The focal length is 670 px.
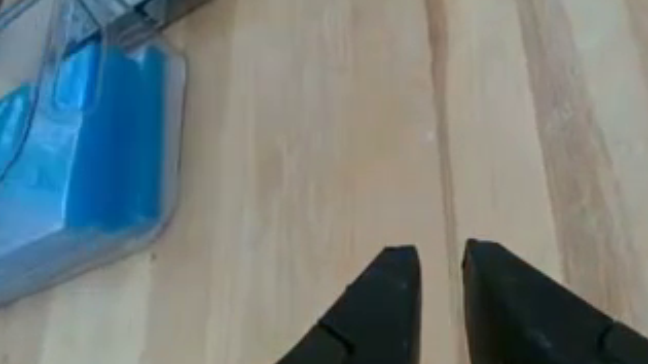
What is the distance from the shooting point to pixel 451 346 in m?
0.27

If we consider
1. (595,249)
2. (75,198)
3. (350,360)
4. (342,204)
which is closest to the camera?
(350,360)

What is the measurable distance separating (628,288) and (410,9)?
0.605 feet

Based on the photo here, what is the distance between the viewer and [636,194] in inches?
9.64

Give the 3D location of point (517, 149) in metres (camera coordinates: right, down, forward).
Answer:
(0.084, -0.014, 0.283)

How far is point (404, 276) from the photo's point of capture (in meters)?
0.09

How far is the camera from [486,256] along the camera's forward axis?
0.10 meters

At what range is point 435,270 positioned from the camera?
288 millimetres

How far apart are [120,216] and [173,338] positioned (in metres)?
0.08

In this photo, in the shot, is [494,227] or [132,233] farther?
[132,233]

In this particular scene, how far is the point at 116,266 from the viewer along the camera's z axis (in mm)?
428

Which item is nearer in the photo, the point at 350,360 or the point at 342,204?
the point at 350,360

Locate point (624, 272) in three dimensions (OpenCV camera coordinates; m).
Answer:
(0.110, 0.033, 0.239)

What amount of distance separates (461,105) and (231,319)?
0.16 m

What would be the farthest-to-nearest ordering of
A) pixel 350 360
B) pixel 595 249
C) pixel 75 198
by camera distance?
pixel 75 198
pixel 595 249
pixel 350 360

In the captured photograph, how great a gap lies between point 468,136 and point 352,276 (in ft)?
0.28

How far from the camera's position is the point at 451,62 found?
31.9cm

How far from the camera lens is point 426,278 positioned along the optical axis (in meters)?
0.29

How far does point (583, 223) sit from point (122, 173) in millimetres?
274

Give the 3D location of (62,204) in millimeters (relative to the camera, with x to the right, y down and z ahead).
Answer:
(-150, 12, 397)

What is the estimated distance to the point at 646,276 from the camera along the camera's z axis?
23.3 cm
